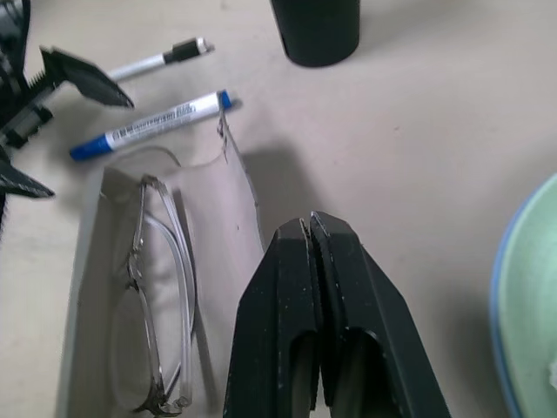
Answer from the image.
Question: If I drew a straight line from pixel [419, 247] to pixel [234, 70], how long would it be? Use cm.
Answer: 20.2 centimetres

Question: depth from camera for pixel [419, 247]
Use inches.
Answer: 6.4 inches

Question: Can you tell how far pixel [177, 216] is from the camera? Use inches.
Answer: 8.3 inches

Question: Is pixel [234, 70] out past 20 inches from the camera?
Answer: Nope

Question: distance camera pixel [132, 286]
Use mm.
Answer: 191 millimetres

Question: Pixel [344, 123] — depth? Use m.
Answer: 0.219 metres

